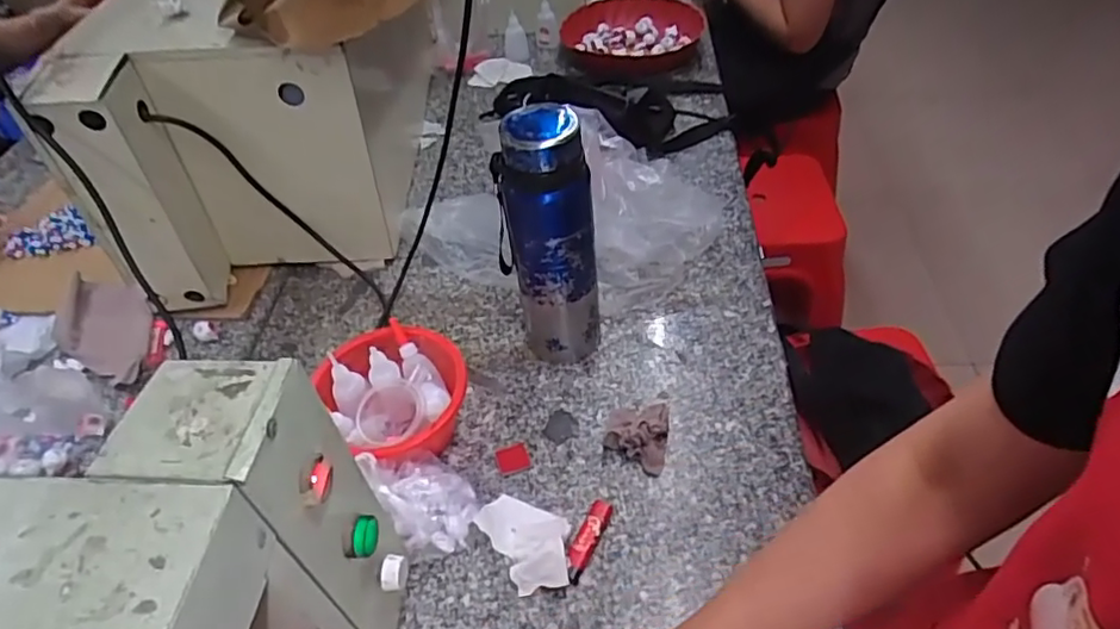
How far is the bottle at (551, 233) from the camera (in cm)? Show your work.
Edges: (536, 103), (560, 364)
True size ≈ 25.3 cm
Apparent size = sqrt((560 - 536)^2 + (364 - 103)^2) = 262 px
Focal length ≈ 680 px
Distance from the camera = focal length * true size / apparent size = 680 * 25.3 / 262 = 65.7 cm
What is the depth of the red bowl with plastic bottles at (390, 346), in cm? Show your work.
Edges: (312, 383), (468, 383)
True size ≈ 15.2 cm
Apparent size = 468 - 312 = 156 px
Distance from the camera = focal length * true size / apparent size = 680 * 15.2 / 156 = 66.3 cm
